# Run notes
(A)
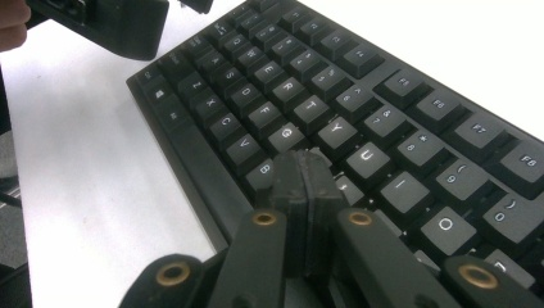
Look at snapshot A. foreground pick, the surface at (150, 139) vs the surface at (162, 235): surface at (162, 235)
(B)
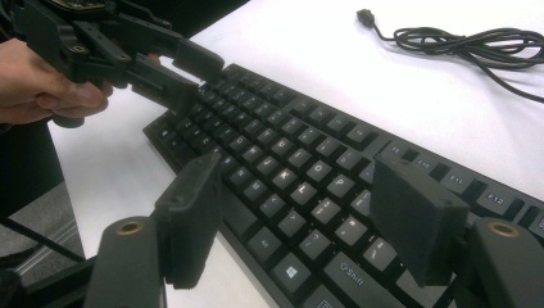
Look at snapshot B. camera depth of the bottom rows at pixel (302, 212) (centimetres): 17.2
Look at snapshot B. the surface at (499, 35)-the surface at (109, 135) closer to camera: surface at (499, 35)
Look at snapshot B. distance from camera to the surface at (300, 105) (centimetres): 23.2
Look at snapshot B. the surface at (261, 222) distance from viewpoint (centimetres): 17.6
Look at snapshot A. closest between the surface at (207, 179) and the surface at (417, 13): surface at (207, 179)
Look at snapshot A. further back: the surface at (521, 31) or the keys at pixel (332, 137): surface at (521, 31)
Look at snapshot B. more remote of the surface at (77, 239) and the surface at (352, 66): surface at (77, 239)
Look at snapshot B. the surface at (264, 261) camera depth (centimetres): 15.7
